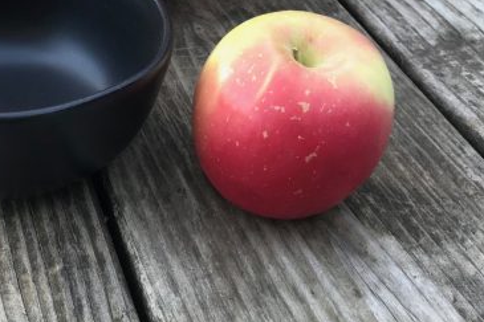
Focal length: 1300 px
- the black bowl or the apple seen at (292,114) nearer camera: apple
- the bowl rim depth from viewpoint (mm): 439
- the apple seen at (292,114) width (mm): 77
